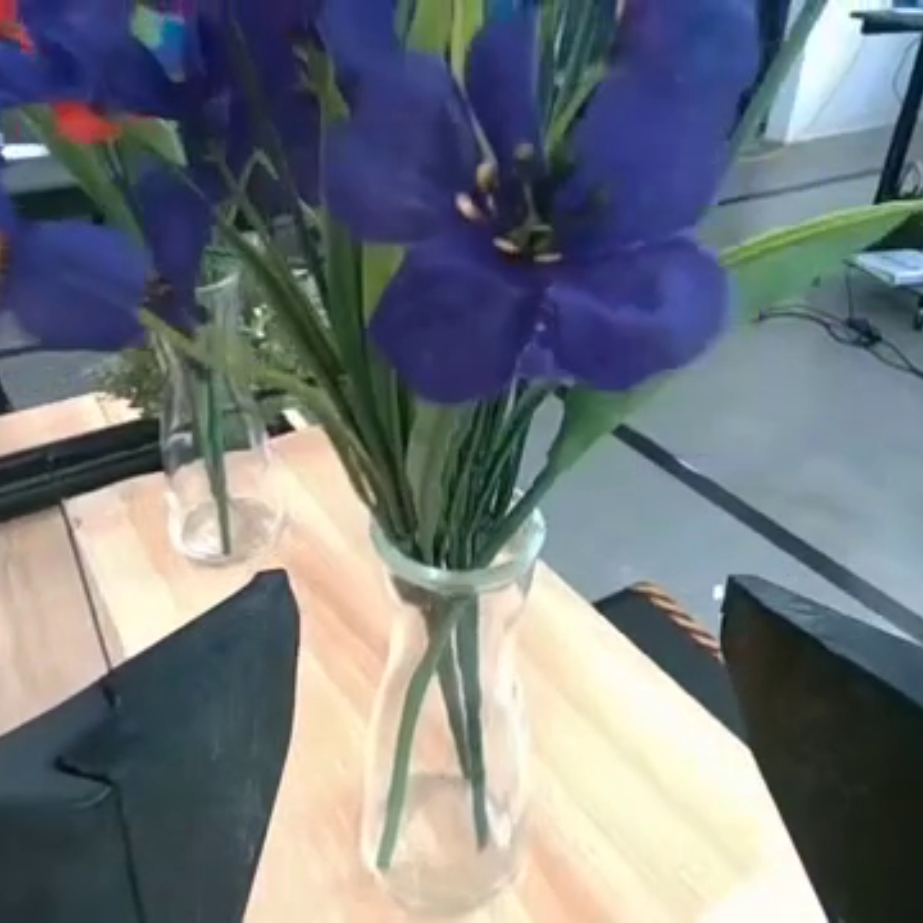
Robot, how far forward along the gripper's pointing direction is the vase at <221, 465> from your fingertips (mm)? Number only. 280
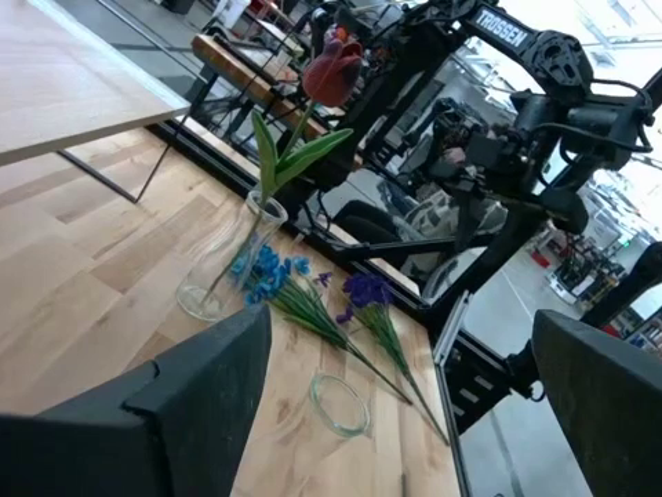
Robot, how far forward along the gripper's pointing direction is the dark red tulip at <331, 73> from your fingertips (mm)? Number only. 239
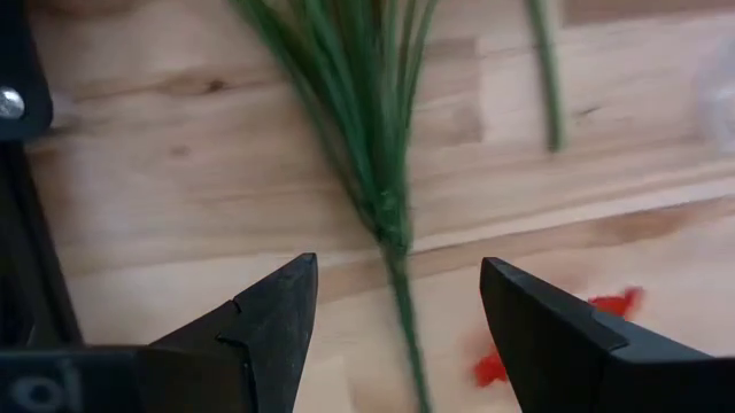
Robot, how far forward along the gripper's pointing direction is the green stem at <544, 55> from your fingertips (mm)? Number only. 90
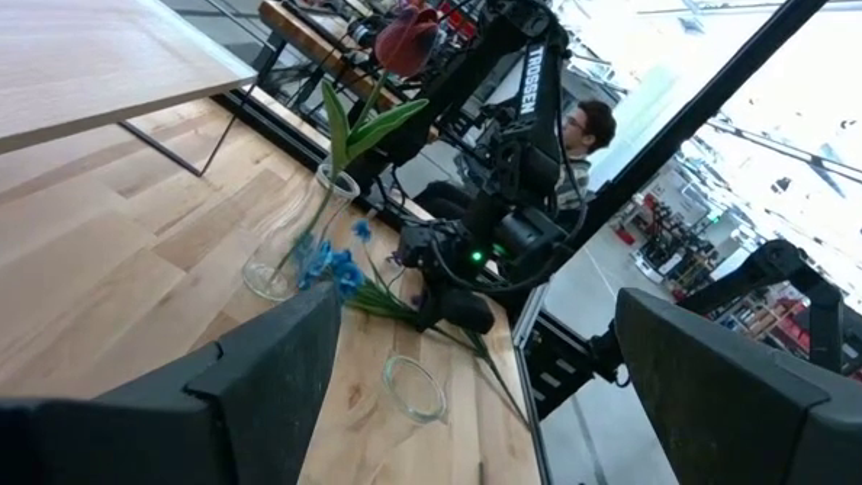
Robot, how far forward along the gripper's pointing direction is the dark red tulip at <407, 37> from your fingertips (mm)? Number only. 239
